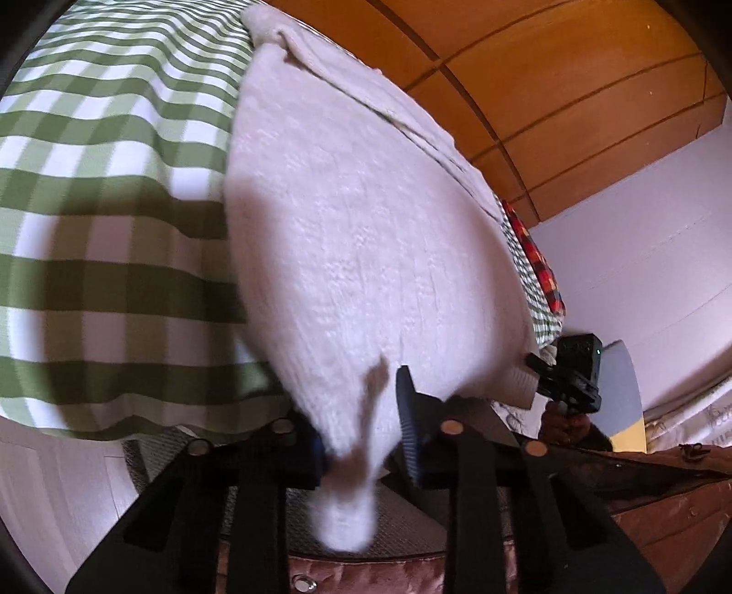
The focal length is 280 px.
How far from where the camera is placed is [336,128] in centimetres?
16.9

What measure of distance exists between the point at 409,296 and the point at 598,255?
1.552 metres

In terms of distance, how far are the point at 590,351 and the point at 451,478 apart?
1.307 feet

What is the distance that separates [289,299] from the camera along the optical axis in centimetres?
10.1

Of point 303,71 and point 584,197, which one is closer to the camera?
point 303,71

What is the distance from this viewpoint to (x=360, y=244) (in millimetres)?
138

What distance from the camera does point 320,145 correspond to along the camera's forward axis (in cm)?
14.8

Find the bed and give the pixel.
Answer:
(91, 192)

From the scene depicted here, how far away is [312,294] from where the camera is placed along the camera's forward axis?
0.358ft

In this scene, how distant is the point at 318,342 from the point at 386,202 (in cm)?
10.9

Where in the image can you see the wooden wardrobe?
(549, 69)

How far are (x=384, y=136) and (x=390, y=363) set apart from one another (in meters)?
0.204

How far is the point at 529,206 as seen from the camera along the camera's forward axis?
44.84 inches

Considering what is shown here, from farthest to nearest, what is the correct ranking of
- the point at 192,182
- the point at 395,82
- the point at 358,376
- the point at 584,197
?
the point at 584,197
the point at 395,82
the point at 358,376
the point at 192,182

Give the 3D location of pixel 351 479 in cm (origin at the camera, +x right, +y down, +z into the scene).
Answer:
(-0.6, 7.0, 9.9)

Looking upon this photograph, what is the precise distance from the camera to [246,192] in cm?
10.2

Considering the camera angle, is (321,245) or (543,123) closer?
(321,245)

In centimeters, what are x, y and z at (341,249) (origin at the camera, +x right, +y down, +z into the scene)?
(-1.1, -2.6, 12.8)

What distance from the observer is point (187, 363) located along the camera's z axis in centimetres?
7.2

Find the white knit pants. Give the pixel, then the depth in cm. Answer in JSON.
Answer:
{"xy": [366, 238], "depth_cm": 14.4}
